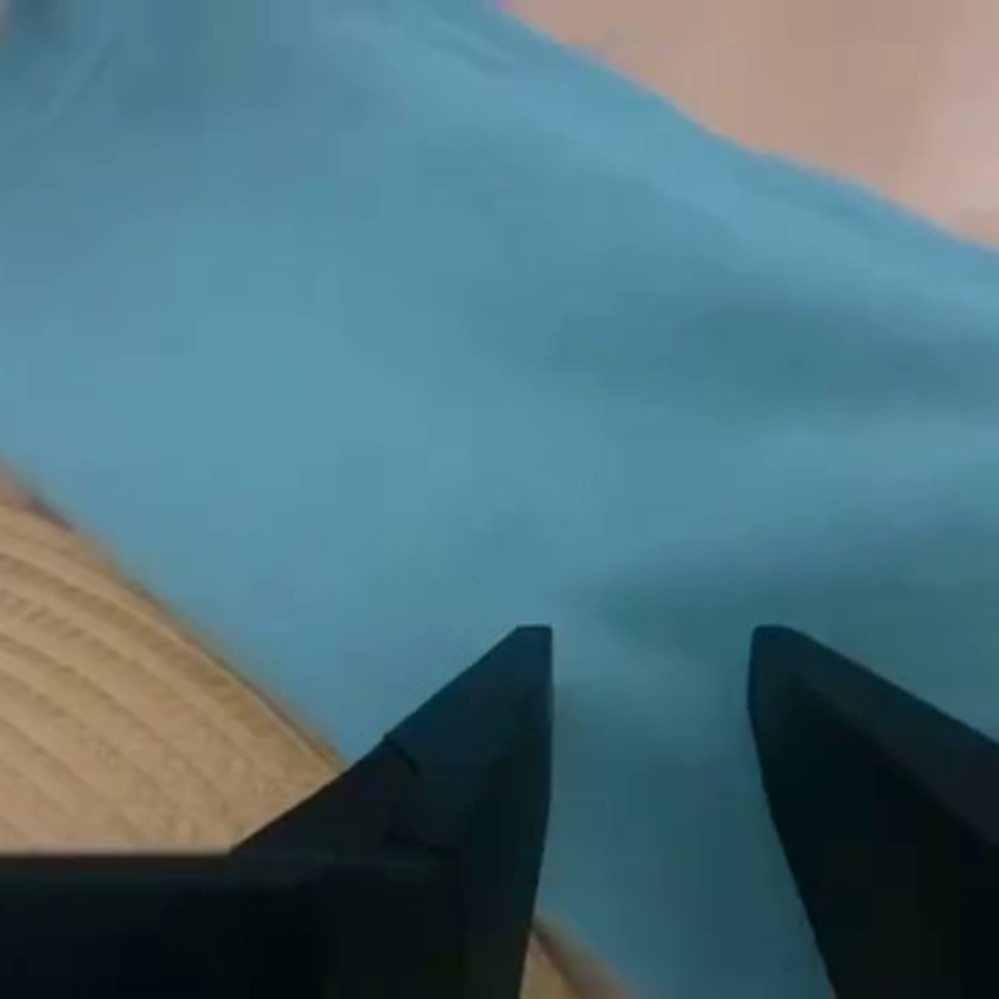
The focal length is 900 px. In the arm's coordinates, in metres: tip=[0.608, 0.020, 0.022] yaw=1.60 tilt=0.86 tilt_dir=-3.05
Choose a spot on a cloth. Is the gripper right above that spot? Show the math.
Cloth: pixel (453, 359)
Where the gripper would land: (654, 705)
Offset right in the picture ~ -0.031 m
Offset up in the picture ~ 0.059 m
Picture right, in the arm's axes = (cos(yaw), sin(yaw)) = (cos(1.60), sin(1.60)) = (-0.029, 1.000)
Picture up, in the arm's axes = (-sin(yaw), cos(yaw)) = (-1.000, -0.029)
Move = offset right * picture right + offset up * picture up = -0.031 * (-0.029, 1.000) + 0.059 * (-1.000, -0.029) = (-0.058, -0.033) m
New position = tip + move = (0.608, 0.020) + (-0.058, -0.033) = (0.550, -0.013) m
Distance to move = sqrt((-0.058)**2 + (-0.033)**2) = 0.067 m
Lined up (within 0.02 m)? 0.067 >= 0.02, so no
